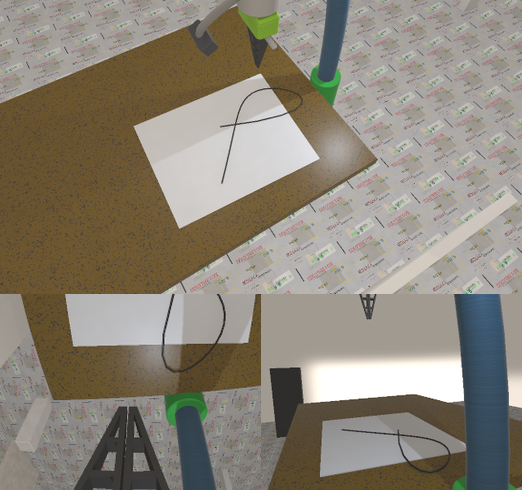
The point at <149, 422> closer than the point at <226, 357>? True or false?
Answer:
False.
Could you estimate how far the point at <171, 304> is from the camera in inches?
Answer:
I'd say 15.6 inches.
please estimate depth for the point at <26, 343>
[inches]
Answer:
Roughly 59.9 inches from the viewpoint.
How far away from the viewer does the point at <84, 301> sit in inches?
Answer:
The depth is 15.8 inches.
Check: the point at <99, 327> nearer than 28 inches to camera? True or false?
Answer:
True.
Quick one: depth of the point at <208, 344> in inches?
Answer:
It's about 17.6 inches away.
